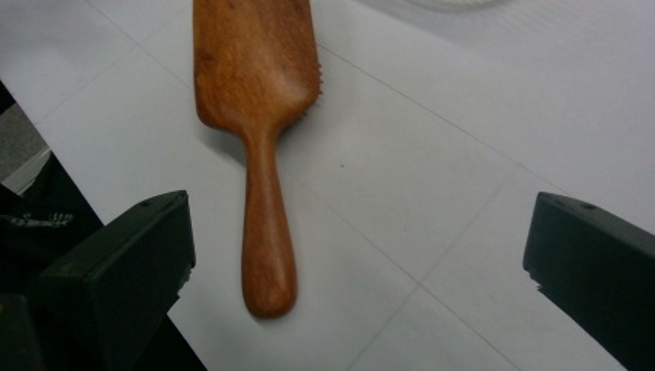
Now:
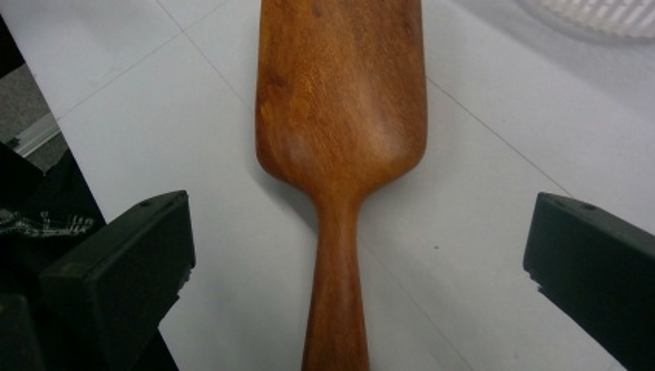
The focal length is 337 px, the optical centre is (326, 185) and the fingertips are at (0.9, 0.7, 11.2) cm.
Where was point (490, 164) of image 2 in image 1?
[380, 104]
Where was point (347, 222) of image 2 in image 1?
[265, 146]
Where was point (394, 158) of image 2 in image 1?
[294, 96]
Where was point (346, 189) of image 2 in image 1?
[262, 122]
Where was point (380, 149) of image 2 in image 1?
[283, 90]
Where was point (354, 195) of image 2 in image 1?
[268, 126]
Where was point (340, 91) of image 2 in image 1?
[251, 56]
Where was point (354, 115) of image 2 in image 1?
[262, 70]
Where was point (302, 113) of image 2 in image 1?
[225, 75]
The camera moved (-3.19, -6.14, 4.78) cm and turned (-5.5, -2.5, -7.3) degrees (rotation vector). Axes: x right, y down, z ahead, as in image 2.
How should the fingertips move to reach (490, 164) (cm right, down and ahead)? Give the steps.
Same point in image 1: (380, 104)
Lens distortion: small
Without the rotation = (380, 104) rotated by (5.5, 2.5, 7.3) degrees = (409, 77)
Shift in y = 77 - 164 = -87 px
Pixels from centre = 77 - 185 = -108 px
Depth = (focal length * move down - pixels from centre * move ahead) / shift = (337 * (-6.14) - (-108) * 4.78) / (-87) = (-2069.18 - (-516.24)) / (-87) = -1552.94 / (-87) = 17.8 cm
Right of the camera = (x - centre x) * depth / focal length = (490 - 326) * 17.8 / 337 = 8.7 cm
Down from the camera = (y - centre y) * depth / focal length = (164 - 185) * 17.8 / 337 = -1.1 cm
Offset = (right, down, depth) - fingertips = (8.7, -1.1, 17.8) - (0.9, 0.7, 11.2) = (7.8, -1.8, 6.6) cm
Is that point where the fingertips would close? no
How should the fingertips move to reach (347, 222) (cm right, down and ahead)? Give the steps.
Same point in image 1: (265, 146)
Lens distortion: small
Without the rotation = (265, 146) rotated by (5.5, 2.5, 7.3) degrees = (287, 107)
Shift in y = 107 - 222 = -115 px
Pixels from centre = 107 - 185 = -78 px
Depth = (focal length * move down - pixels from centre * move ahead) / shift = (337 * (-6.14) - (-78) * 4.78) / (-115) = (-2069.18 - (-372.84)) / (-115) = -1696.34 / (-115) = 14.8 cm
Right of the camera = (x - centre x) * depth / focal length = (347 - 326) * 14.8 / 337 = 0.9 cm
Down from the camera = (y - centre y) * depth / focal length = (222 - 185) * 14.8 / 337 = 1.6 cm
Offset = (right, down, depth) - fingertips = (0.9, 1.6, 14.8) - (0.9, 0.7, 11.2) = (0.0, 0.9, 3.6) cm
Is that point where the fingertips would close? no
